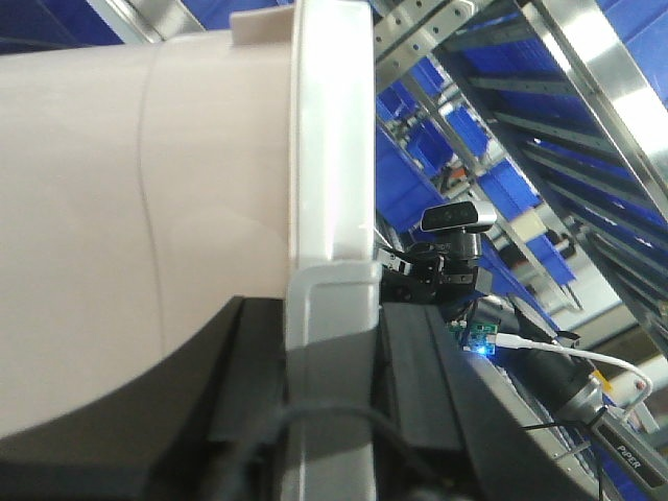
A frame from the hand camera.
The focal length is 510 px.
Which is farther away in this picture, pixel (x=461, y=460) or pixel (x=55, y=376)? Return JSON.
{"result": "pixel (x=55, y=376)"}
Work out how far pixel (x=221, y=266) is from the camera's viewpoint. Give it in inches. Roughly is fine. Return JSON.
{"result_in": 5}
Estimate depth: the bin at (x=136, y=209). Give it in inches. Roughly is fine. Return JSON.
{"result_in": 5}
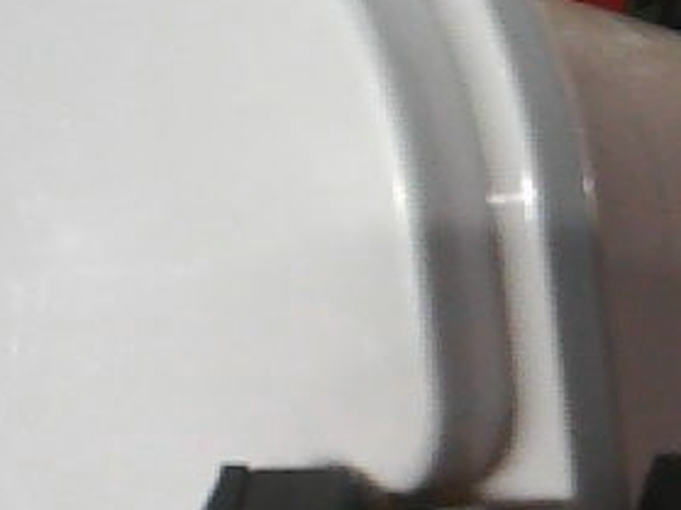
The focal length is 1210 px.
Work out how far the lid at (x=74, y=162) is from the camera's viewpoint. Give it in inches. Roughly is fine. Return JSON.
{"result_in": 6}
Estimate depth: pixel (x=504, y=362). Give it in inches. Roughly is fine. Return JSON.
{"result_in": 4}
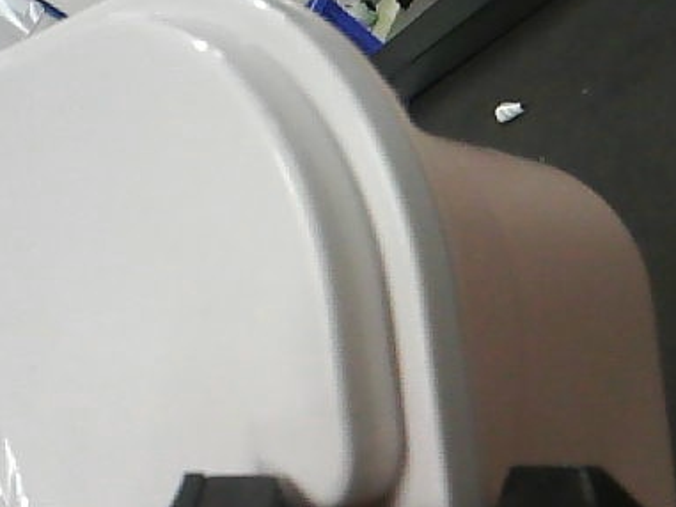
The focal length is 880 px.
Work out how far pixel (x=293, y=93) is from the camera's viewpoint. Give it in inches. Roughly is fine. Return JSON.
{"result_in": 5}
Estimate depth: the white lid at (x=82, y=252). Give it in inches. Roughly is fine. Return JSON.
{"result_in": 5}
